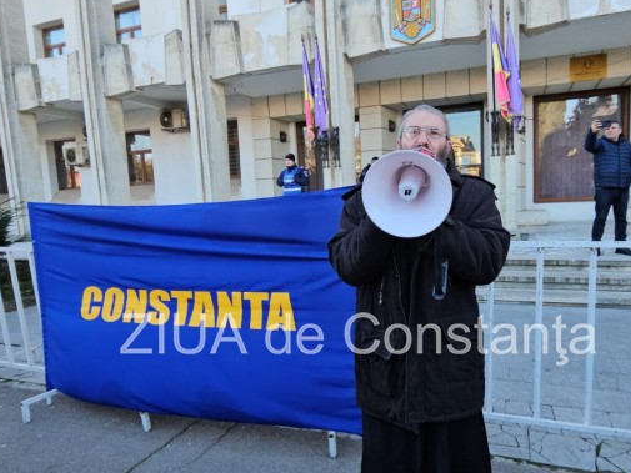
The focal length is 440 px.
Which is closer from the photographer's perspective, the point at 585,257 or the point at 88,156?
the point at 585,257

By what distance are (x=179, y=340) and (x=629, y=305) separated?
506 cm

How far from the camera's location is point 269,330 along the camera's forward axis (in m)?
2.79

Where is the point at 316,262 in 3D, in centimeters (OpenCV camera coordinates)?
(2, 16, 269)

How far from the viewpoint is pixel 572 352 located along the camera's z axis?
3802 mm

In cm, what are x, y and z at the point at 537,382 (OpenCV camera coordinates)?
(132, 86, 248)

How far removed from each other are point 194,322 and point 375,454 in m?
1.73

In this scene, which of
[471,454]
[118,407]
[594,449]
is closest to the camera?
[471,454]

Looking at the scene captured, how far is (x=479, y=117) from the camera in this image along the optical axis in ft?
36.2

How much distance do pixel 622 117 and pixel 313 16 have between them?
7.52 meters

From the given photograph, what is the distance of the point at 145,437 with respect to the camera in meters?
3.05

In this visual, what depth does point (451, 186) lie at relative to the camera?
1.33 metres

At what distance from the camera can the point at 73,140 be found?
55.8ft

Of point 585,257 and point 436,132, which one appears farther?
point 585,257

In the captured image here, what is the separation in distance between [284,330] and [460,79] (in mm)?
9739

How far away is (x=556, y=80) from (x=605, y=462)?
959 centimetres

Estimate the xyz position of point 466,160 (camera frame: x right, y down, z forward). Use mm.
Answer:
(4020, -2000, 11363)

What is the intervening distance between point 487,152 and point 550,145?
1.49 metres

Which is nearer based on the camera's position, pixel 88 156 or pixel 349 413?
pixel 349 413

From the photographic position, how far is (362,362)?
1.62 metres

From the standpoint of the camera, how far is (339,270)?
5.11 ft

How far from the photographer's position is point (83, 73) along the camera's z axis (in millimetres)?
12472

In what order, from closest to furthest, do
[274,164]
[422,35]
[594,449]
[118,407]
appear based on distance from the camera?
[594,449]
[118,407]
[422,35]
[274,164]
